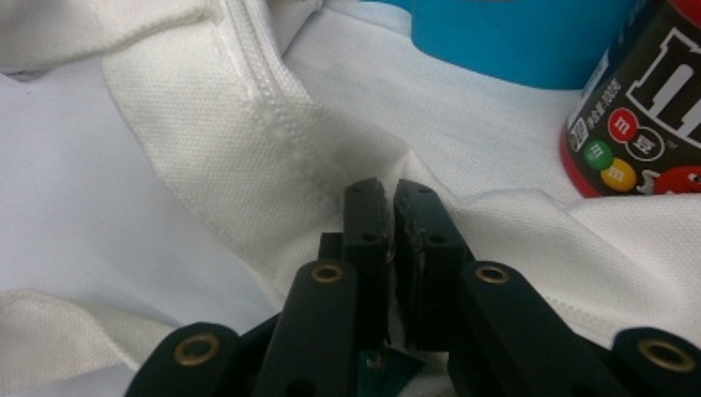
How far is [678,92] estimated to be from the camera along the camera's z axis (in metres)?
0.087

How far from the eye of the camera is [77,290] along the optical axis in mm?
116

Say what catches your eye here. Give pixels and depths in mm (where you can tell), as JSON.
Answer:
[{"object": "white bag", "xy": [238, 117]}, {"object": "pouch", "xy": [523, 27], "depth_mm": 139}]

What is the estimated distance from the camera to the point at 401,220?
86 mm

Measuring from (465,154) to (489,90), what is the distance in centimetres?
3.6

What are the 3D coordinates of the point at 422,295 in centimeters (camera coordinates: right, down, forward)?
(1.4, 1.9, 7.4)

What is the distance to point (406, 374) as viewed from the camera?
0.261 feet

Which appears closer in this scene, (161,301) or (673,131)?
(673,131)

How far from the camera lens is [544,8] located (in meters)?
0.131

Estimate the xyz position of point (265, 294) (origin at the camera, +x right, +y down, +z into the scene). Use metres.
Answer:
(-0.022, 0.025, 0.100)

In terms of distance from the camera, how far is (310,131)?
0.094 meters

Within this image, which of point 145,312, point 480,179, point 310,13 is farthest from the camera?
point 310,13

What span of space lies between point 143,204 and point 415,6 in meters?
0.131

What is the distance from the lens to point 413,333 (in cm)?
7.7

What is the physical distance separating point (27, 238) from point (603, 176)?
182mm

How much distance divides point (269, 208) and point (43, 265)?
8.2cm

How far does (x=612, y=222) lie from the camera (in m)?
0.091

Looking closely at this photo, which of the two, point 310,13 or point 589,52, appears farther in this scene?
point 310,13
